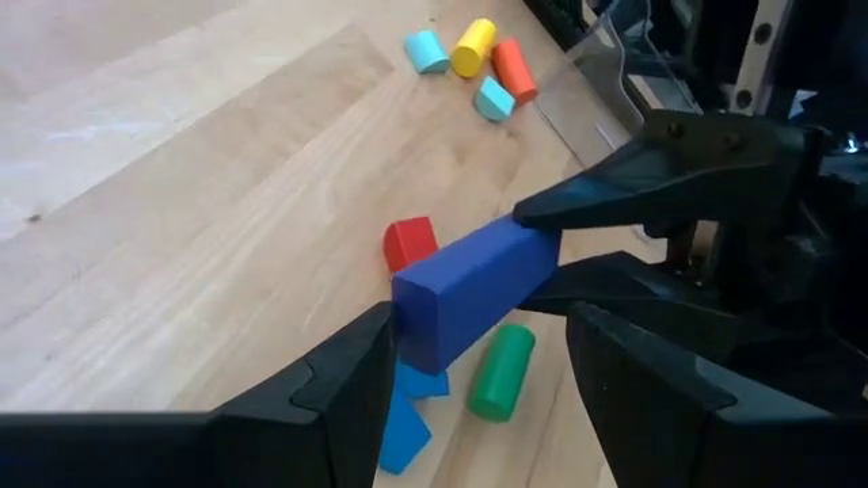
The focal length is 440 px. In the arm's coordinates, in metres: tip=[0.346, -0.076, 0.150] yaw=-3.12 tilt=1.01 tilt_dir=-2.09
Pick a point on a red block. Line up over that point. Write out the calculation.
Red block: pixel (410, 241)
Where the gripper would land: (465, 328)
Error right in the picture ~ 0.068 m (measured in the arm's xy plane; from this camera angle, the point appears left of the landing spot)
Error up in the picture ~ 0.097 m
Picture right, in the arm's axes = (cos(yaw), sin(yaw)) = (cos(-3.12), sin(-3.12)) = (-1.000, -0.022)
Picture up, in the arm's axes = (-sin(yaw), cos(yaw)) = (0.022, -1.000)
Move = error right * picture right + error up * picture up = 0.068 * (-1.000, -0.022) + 0.097 * (0.022, -1.000) = (-0.066, -0.098) m
Goal = tip + move = (0.346, -0.076) + (-0.066, -0.098) = (0.280, -0.174) m
Distance to move = sqrt((-0.066)**2 + (-0.098)**2) = 0.118 m
Lined up before the move (within 0.02 m)? 0.118 >= 0.02, so no
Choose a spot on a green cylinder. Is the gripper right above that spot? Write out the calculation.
Green cylinder: pixel (502, 373)
Where the gripper would land: (465, 328)
Error right in the picture ~ 0.144 m
Error up in the picture ~ 0.023 m (measured in the arm's xy plane; from this camera angle, the point appears below the landing spot)
Picture right, in the arm's axes = (cos(yaw), sin(yaw)) = (cos(-3.12), sin(-3.12)) = (-1.000, -0.022)
Picture up, in the arm's axes = (-sin(yaw), cos(yaw)) = (0.022, -1.000)
Move = error right * picture right + error up * picture up = 0.144 * (-1.000, -0.022) + 0.023 * (0.022, -1.000) = (-0.143, -0.026) m
Goal = tip + move = (0.346, -0.076) + (-0.143, -0.026) = (0.203, -0.102) m
Distance to move = sqrt((-0.143)**2 + (-0.026)**2) = 0.145 m
Lined up (within 0.02 m)? 0.145 >= 0.02, so no
